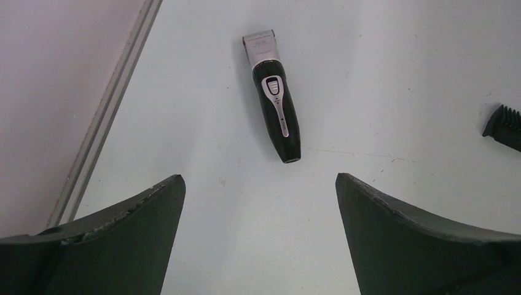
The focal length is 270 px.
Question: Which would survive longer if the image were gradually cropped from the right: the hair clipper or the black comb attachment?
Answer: the hair clipper

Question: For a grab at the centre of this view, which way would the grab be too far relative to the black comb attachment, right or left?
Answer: left

